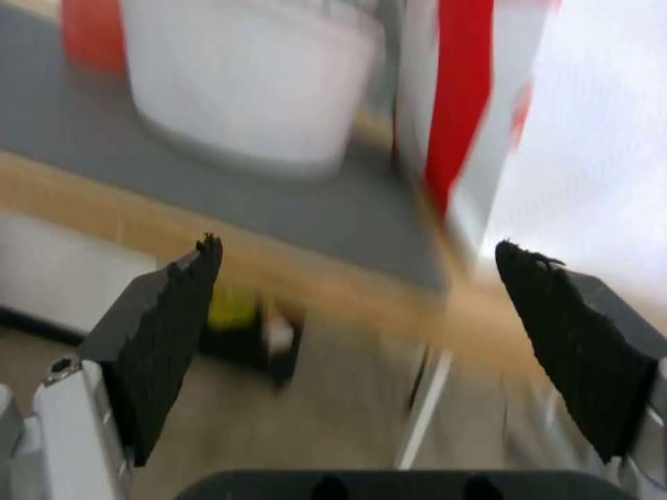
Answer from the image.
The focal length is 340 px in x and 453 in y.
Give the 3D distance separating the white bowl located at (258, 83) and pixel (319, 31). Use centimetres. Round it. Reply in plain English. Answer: ~5 cm
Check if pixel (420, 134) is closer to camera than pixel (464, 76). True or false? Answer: false
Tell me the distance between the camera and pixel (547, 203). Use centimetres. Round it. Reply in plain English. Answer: 20 cm, roughly.
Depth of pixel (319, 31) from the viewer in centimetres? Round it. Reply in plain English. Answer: I'd say 23 cm.
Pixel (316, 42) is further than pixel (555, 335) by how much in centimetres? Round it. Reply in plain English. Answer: About 13 cm.
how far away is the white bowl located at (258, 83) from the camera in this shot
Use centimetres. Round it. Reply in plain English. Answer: Close to 23 cm.
